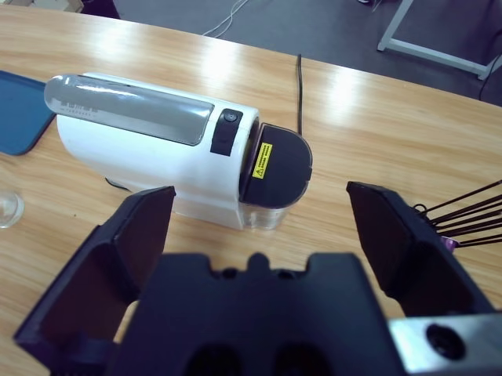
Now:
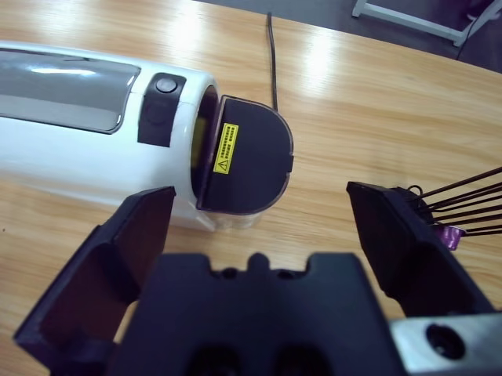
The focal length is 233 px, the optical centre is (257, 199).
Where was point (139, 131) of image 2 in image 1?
[211, 145]
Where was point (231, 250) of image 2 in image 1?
[255, 247]
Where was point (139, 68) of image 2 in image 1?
[213, 105]
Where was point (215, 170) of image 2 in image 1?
[253, 175]
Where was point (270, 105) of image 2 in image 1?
[295, 130]
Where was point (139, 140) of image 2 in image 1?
[211, 151]
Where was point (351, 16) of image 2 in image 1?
[376, 50]
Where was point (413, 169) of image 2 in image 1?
[421, 191]
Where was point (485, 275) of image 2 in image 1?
[485, 289]
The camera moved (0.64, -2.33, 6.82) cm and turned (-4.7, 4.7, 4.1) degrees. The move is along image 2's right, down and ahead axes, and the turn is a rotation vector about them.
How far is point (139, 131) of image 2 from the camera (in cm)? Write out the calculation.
In image 1: (211, 145)
Lens distortion: small
With the camera's turn undone = (211, 145) rotated by (4.7, -4.7, -4.1) degrees = (185, 127)
Shift in x = 185 - 139 = 46 px
Pixels from centre = 185 - 257 = -72 px
Depth = (focal length * move right - pixels from centre * move ahead) / shift = (233 * 0.64 - (-72) * 6.82) / 46 = (149.12 - (-491.04)) / 46 = 640.16 / 46 = 13.9 cm
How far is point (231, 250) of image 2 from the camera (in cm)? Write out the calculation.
In image 1: (255, 247)
Lens distortion: small
With the camera's turn undone = (255, 247) rotated by (4.7, -4.7, -4.1) degrees = (239, 228)
Shift in y = 228 - 250 = -22 px
Pixels from centre = 228 - 199 = 29 px
Depth = (focal length * move down - pixels from centre * move ahead) / shift = (233 * (-2.33) - 29 * 6.82) / (-22) = (-542.89 - 197.78) / (-22) = -740.67 / (-22) = 33.7 cm
